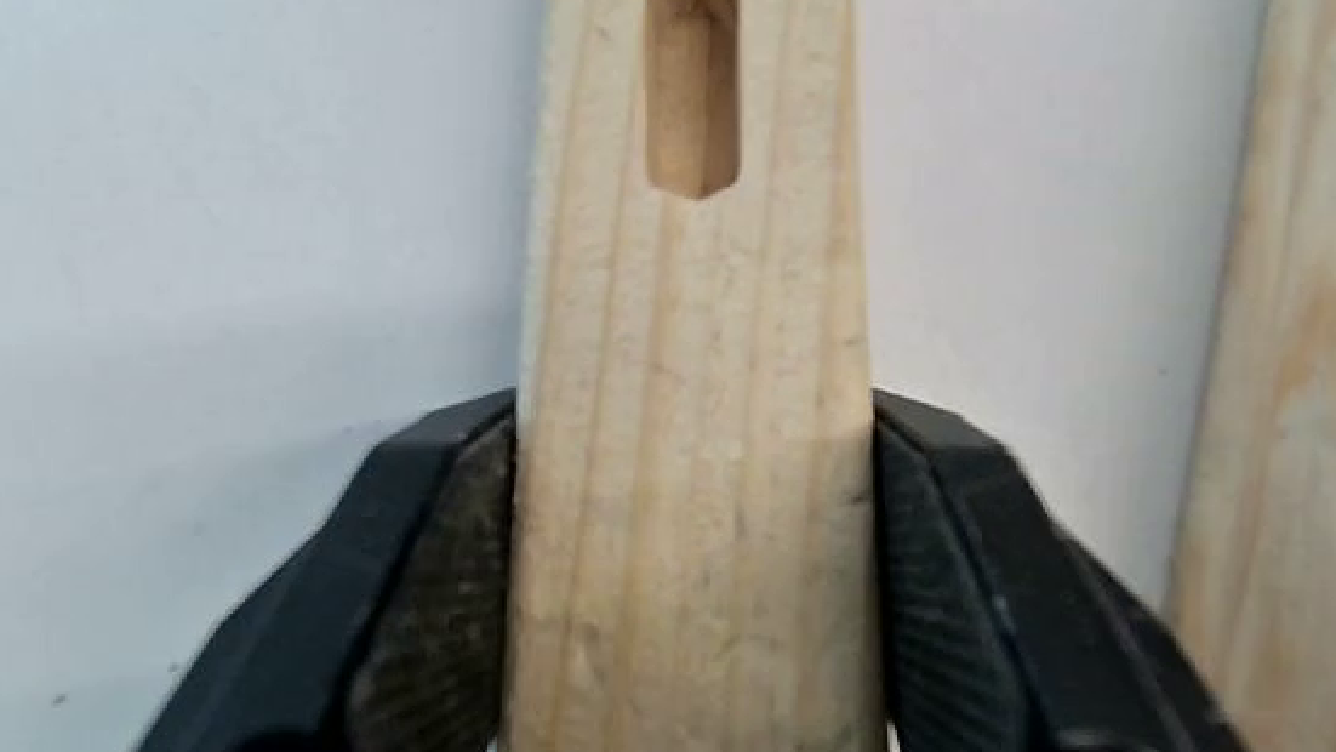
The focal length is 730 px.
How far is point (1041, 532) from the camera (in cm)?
6.2
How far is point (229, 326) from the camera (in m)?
0.10
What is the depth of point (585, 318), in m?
0.08
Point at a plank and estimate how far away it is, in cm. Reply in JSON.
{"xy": [692, 682], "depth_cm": 7.5}
